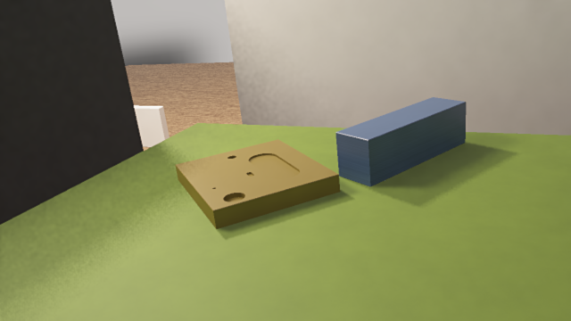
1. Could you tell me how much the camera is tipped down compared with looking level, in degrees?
20 degrees.
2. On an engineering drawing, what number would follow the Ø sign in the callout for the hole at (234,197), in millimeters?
30 millimeters.
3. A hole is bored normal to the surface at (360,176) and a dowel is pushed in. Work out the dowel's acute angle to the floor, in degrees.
0 degrees.
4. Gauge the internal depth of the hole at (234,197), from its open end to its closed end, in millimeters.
7 millimeters.
